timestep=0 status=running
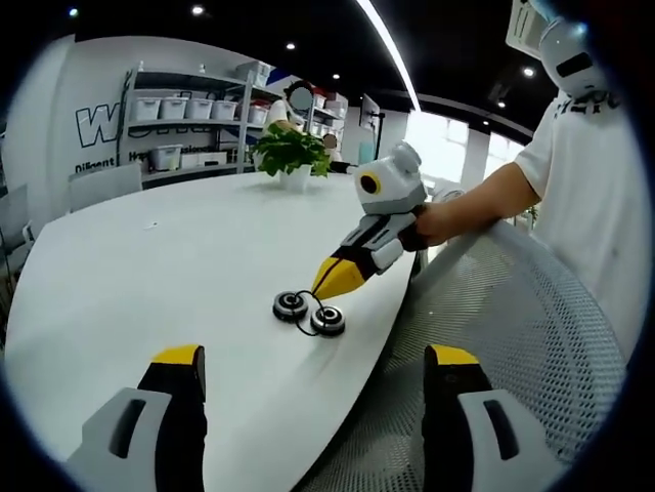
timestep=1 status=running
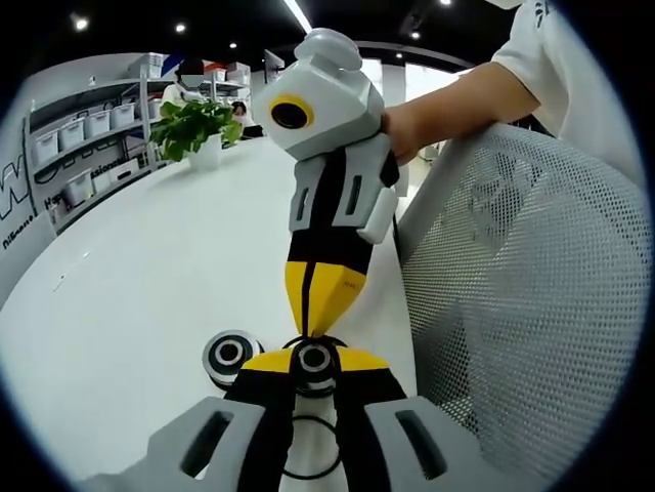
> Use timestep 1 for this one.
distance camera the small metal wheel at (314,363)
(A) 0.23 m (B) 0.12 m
(B)
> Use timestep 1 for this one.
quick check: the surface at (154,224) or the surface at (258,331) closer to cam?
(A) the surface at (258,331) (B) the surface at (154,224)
(A)
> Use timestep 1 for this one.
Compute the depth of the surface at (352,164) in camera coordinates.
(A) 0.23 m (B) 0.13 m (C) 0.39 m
(B)
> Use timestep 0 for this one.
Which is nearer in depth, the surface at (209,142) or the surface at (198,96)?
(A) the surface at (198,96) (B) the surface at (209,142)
(A)
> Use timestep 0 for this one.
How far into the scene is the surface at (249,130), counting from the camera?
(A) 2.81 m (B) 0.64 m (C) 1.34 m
(A)
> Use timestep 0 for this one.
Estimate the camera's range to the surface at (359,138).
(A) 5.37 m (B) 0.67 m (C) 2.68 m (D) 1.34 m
(A)
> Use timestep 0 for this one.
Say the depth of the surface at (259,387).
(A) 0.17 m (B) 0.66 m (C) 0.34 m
(A)
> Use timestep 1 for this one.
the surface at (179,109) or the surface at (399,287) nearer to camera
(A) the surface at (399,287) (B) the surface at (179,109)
(A)
